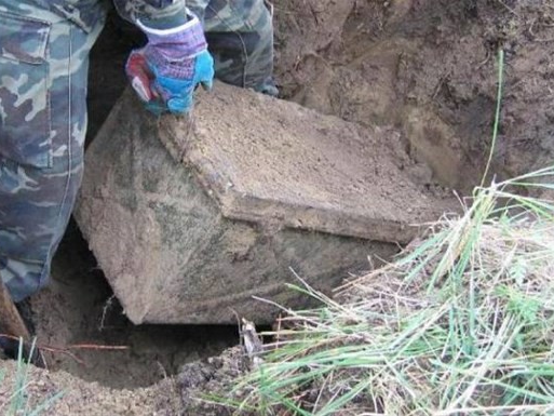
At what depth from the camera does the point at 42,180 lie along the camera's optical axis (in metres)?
2.71

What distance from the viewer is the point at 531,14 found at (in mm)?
3486

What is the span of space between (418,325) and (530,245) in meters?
0.41

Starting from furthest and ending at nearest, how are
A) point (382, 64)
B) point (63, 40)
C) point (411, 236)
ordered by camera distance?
point (382, 64) > point (411, 236) > point (63, 40)

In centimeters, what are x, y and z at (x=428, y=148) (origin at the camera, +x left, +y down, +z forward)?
(-61, -24, 360)

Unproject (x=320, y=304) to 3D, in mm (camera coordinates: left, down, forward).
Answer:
(-152, 337, 3104)

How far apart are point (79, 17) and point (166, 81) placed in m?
0.31

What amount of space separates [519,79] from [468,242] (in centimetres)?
146

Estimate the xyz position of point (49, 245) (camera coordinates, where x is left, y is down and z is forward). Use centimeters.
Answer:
(75, 12, 289)

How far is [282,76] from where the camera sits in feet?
12.0

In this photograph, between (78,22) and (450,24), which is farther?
(450,24)

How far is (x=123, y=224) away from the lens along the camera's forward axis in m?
2.95

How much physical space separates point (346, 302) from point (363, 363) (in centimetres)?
38

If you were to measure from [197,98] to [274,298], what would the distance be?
732mm

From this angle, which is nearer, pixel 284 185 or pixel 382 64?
pixel 284 185

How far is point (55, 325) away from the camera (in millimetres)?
3265

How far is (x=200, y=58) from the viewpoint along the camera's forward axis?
8.78ft

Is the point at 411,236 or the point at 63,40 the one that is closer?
the point at 63,40

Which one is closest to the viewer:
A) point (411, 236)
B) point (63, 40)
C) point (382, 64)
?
point (63, 40)

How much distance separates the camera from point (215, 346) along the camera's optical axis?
10.9 feet

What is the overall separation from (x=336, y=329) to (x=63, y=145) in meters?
1.11

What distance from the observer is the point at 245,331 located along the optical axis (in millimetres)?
2177

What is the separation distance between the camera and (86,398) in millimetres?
2390
